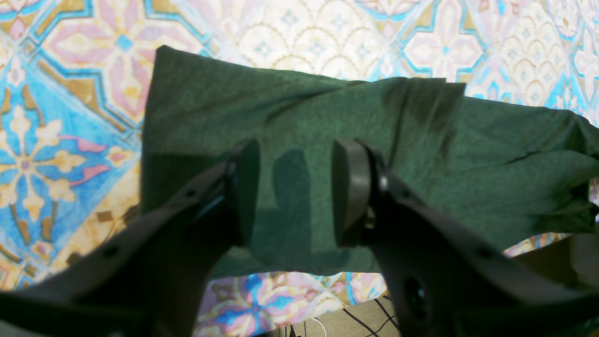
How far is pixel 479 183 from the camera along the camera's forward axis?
23.5 cm

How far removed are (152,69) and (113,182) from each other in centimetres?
7.6

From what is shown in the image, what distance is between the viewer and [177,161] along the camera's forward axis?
155mm

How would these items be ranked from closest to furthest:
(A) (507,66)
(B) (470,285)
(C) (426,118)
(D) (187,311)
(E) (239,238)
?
1. (B) (470,285)
2. (D) (187,311)
3. (E) (239,238)
4. (C) (426,118)
5. (A) (507,66)

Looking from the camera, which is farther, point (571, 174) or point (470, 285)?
point (571, 174)

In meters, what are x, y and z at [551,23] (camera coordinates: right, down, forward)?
(0.254, -0.152, 0.255)

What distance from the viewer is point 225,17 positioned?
6.53 inches

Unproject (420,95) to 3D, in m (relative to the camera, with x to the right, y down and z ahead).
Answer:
(0.090, -0.058, 0.196)

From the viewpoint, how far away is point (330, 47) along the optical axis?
7.49 inches

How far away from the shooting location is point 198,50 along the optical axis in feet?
0.538

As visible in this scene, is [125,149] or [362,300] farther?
[362,300]

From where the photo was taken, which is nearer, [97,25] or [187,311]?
[187,311]

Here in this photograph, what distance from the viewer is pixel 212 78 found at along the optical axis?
0.518 ft

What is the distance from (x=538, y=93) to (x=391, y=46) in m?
0.187

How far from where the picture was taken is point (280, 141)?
0.170 m

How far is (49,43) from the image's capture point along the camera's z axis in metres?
0.140

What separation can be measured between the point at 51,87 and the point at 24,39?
0.027m

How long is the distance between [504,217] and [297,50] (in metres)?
0.251

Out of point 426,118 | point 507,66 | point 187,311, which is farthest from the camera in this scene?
point 507,66

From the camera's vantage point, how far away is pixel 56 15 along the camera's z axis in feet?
0.457

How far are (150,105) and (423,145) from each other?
0.197 metres

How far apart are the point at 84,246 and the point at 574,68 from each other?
48.4 centimetres

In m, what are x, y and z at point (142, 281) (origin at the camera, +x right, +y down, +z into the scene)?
(-0.038, 0.026, 0.059)
